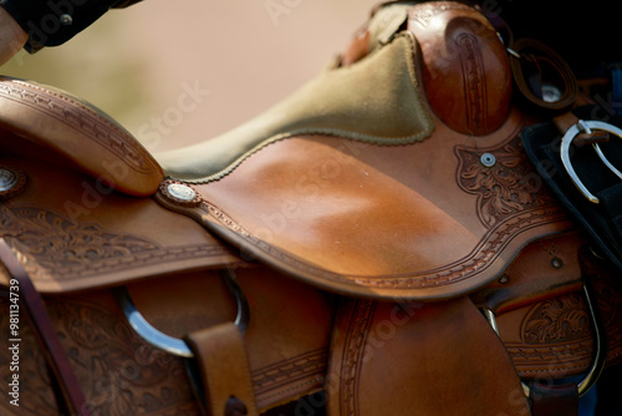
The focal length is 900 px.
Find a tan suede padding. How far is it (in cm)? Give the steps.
Pixel: (325, 110)
Edges: (163, 167), (417, 82)
Size in the image = √((417 − 163)² + (167 − 82)²) = 268 px
Real size ≈ 27.0 cm
Depth = focal length × real size ÷ size in the image = 900 × 27.0 ÷ 268 = 90.7 cm
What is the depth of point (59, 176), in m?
0.721
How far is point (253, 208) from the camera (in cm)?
78.6
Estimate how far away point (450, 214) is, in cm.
82.5
